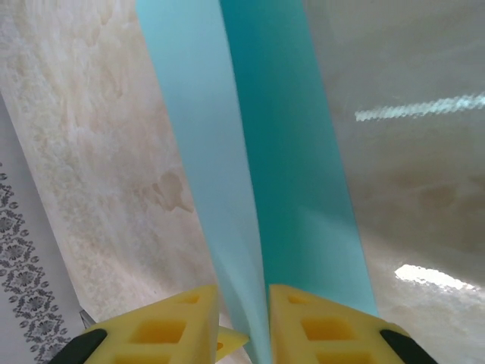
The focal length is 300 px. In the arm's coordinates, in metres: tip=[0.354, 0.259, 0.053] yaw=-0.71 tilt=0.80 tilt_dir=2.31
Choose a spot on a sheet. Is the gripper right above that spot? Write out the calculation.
Sheet: at (287, 173)
Going straight down, the gripper lands at: (318, 245)
Error right in the image ≈ -0.016 m
Error up in the image ≈ 0.027 m
Image right, in the arm's axes = (cos(yaw), sin(yaw)) = (cos(-0.71), sin(-0.71)) = (0.758, -0.652)
Image up, in the arm's axes = (-sin(yaw), cos(yaw)) = (0.652, 0.758)
Move = error right · image right + error up · image up = -0.016 · (0.758, -0.652) + 0.027 · (0.652, 0.758) = (0.005, 0.031) m
Target = tip + move = (0.354, 0.259) + (0.005, 0.031) = (0.359, 0.290) m
Length of the move = √(0.005² + 0.031²) = 0.031 m
Lined up (within 0.02 m)? 0.031 ≥ 0.02, so no
